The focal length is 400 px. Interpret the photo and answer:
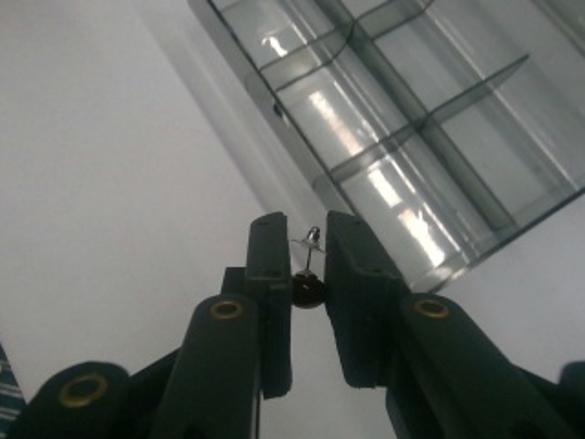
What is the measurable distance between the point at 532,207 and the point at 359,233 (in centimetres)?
15.0

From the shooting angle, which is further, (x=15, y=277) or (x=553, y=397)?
(x=15, y=277)

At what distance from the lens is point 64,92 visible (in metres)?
0.201

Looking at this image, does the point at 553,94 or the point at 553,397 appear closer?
the point at 553,397

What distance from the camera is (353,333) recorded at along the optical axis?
7.7 centimetres

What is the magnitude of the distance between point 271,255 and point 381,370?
0.031 metres

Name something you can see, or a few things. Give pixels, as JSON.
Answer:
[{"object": "small dark-headed pin", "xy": [309, 275]}, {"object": "clear compartment box", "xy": [425, 117]}]

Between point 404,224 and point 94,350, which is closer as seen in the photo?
point 94,350

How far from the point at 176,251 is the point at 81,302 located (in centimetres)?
4.9

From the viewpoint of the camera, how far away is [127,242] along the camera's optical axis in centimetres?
18.4

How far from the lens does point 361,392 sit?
0.175m

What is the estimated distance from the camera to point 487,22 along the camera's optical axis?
222 mm

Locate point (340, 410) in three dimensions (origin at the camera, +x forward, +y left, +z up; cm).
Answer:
(17.3, -2.1, -8.2)

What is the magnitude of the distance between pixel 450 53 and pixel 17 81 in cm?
23.2

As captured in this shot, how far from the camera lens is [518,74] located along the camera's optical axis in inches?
8.43

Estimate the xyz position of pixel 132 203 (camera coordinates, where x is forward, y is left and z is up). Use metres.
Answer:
(0.188, 0.078, 0.008)

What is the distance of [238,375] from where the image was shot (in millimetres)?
53

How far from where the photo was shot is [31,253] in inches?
7.03
